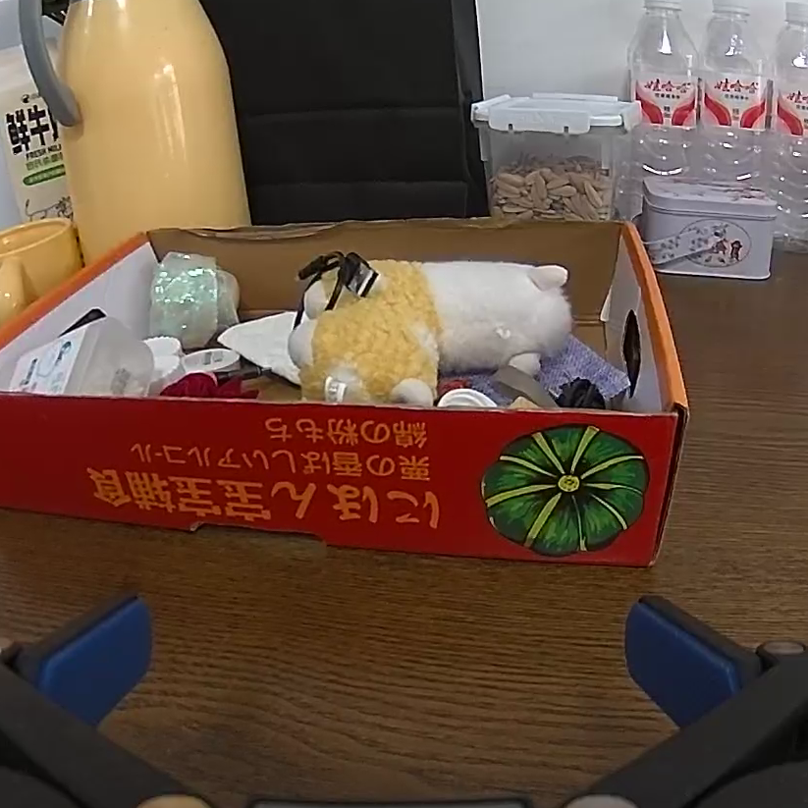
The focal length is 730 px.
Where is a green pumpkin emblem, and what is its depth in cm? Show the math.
Pixel: (562, 493)
Endpoints: (485, 503), (648, 476)
Size in the image = √((648 - 485)² + (503 - 476)²) = 165 px
Real size ≈ 5.9 cm
Depth = focal length × real size / size in the image = 730 × 5.9 / 165 = 26.1 cm
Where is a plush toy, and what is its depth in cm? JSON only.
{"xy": [403, 325], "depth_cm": 28.0}
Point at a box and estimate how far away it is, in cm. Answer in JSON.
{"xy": [419, 480], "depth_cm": 26.0}
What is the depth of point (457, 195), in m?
0.565
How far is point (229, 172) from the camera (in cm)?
52.0
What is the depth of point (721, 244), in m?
0.510
